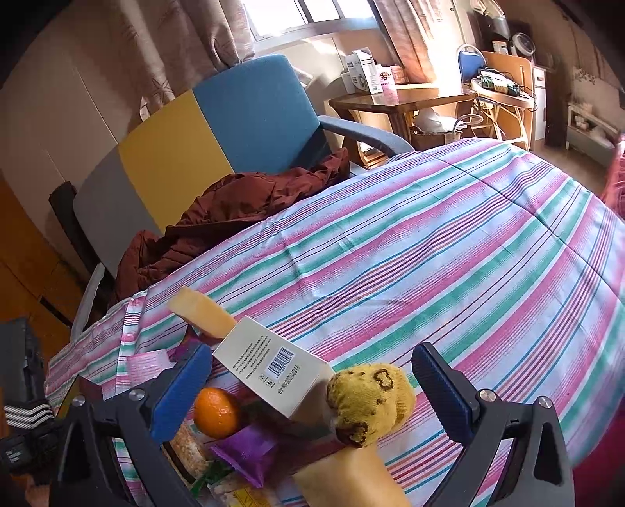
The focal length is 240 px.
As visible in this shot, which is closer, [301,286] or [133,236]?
[301,286]

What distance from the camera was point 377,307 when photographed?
0.771 ft

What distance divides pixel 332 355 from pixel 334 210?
22.5 cm

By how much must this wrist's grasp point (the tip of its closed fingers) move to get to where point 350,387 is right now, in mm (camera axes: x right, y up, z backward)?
(22, -31, 0)

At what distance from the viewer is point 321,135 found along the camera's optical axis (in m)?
0.817

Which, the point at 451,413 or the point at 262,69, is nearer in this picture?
the point at 451,413

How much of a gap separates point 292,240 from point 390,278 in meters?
0.156

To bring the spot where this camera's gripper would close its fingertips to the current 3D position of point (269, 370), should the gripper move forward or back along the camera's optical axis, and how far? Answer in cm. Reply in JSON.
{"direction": "forward", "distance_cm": 4.3}

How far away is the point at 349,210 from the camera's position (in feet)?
1.147

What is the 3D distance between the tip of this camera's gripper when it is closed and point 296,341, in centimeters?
11.7

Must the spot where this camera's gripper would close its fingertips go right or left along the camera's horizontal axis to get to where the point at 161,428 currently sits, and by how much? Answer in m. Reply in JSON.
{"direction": "left", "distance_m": 0.053}

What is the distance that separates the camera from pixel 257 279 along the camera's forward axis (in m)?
0.319

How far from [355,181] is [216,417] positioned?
0.402 meters

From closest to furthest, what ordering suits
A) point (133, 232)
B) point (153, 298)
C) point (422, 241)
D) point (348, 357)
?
point (348, 357)
point (422, 241)
point (153, 298)
point (133, 232)

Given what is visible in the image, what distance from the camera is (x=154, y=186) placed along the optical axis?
2.410 feet

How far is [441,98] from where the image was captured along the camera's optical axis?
0.622m

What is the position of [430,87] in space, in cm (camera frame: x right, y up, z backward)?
(57.1, 89.0, -78.5)

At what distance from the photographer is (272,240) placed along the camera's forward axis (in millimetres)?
362

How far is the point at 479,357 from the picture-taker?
0.532ft

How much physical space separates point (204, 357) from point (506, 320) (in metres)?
0.247

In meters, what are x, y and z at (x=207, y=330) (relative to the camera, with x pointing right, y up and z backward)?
(-0.116, -0.064, -0.244)

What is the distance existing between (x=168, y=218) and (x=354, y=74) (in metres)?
1.060

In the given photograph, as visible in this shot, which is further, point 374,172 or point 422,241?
point 374,172

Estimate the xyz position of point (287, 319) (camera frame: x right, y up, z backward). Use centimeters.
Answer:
(-2.6, -5.1, -26.2)

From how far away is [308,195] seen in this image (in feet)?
1.610

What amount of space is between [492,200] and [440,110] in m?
0.841

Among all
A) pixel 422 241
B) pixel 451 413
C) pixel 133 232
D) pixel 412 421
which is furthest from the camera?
pixel 133 232
